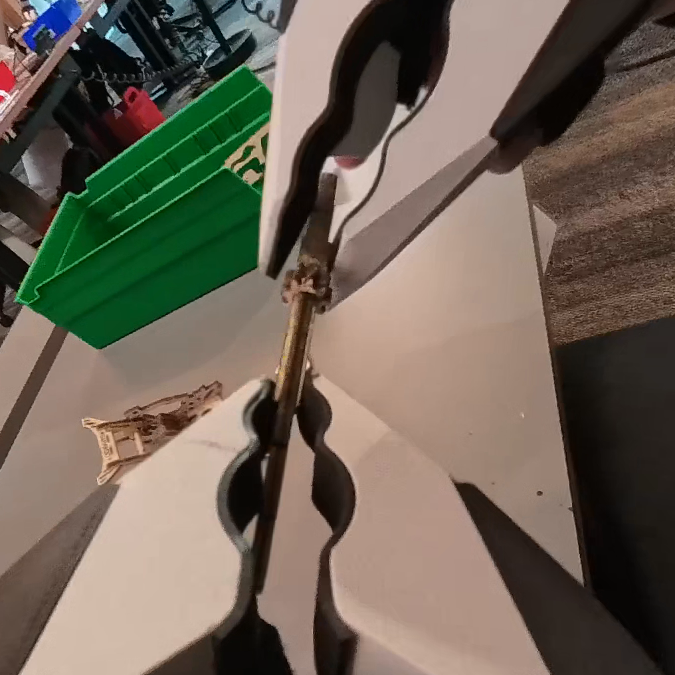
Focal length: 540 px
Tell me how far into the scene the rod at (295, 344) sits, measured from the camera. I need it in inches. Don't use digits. Six inches
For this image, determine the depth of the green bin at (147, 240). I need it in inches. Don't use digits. Twenty inches
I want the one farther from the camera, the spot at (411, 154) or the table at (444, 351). The table at (444, 351)
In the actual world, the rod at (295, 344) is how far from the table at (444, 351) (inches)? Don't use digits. Nine inches
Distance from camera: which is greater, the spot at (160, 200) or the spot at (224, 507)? The spot at (160, 200)
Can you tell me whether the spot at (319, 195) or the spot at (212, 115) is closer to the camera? The spot at (319, 195)
